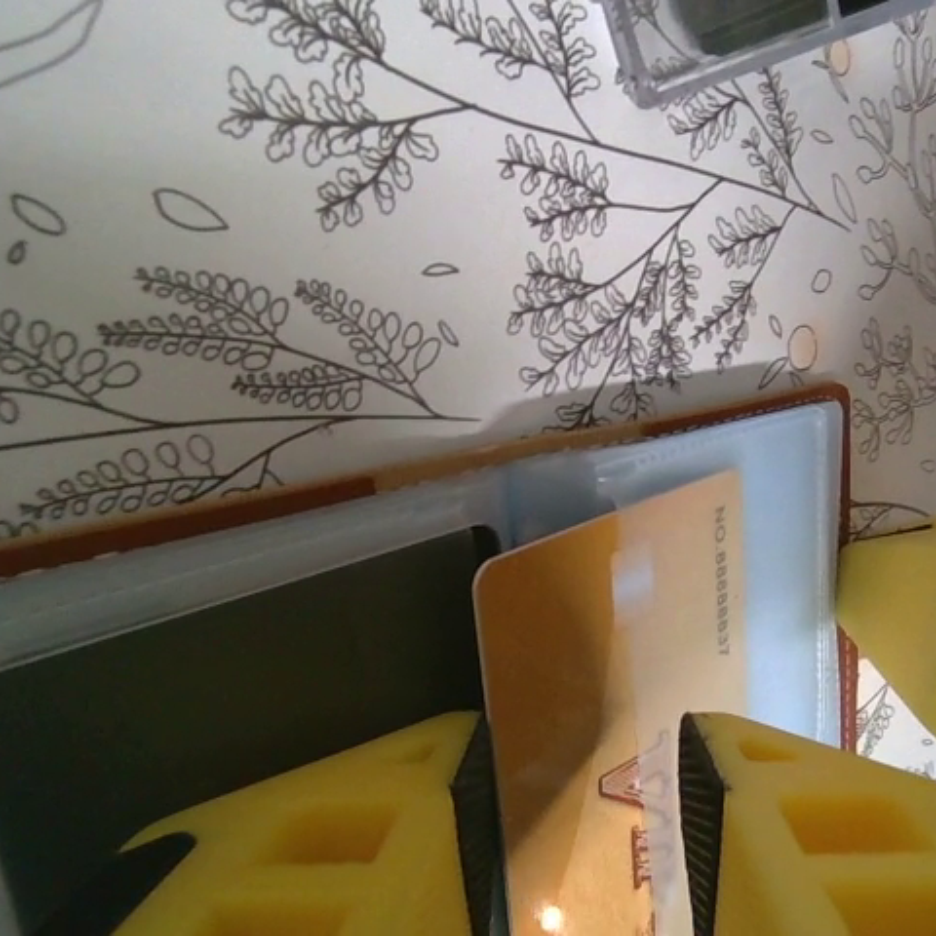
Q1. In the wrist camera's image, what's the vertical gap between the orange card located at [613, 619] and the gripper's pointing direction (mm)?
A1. Up by 11mm

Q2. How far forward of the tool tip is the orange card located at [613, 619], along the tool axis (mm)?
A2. About 12mm

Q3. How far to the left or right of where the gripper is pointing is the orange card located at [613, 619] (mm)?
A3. Right by 3mm

